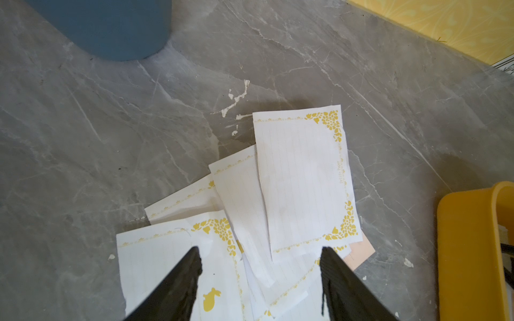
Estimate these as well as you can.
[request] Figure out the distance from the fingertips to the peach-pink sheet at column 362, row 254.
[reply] 163 mm from the fingertips.
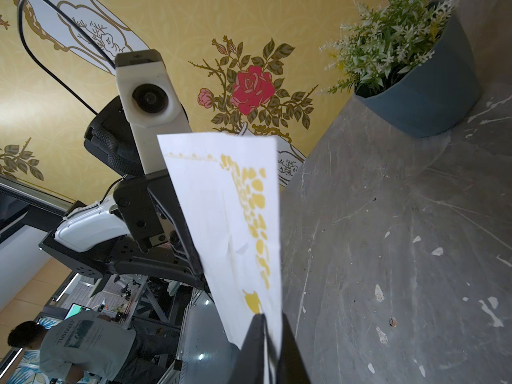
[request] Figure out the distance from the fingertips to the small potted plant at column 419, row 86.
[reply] 314 mm from the fingertips.
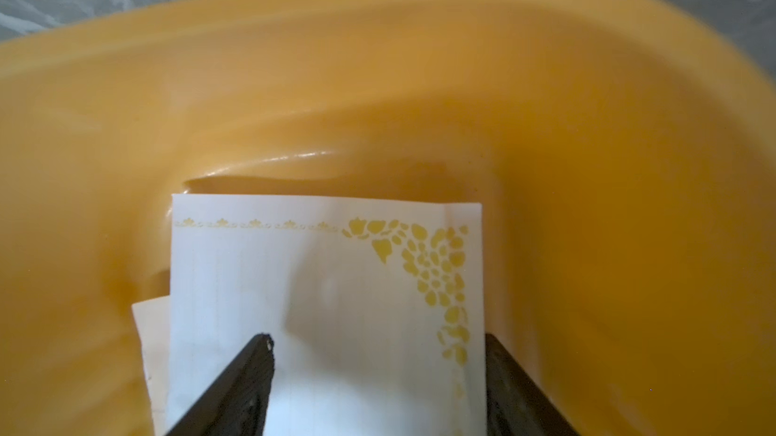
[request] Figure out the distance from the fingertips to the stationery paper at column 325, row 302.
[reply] 19 mm from the fingertips.
